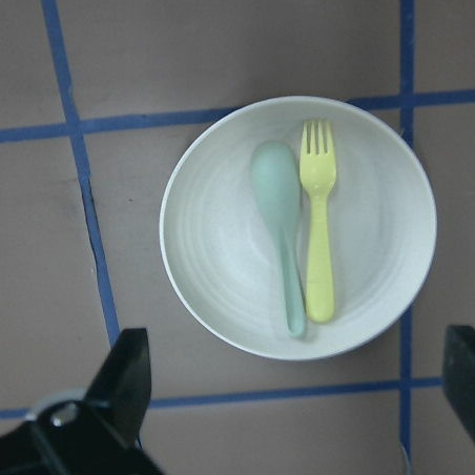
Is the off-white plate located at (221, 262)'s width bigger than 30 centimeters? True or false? False
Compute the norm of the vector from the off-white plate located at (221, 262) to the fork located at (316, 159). I'd say 11 centimeters.
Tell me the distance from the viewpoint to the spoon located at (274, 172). It's roughly 35 centimeters from the lens.
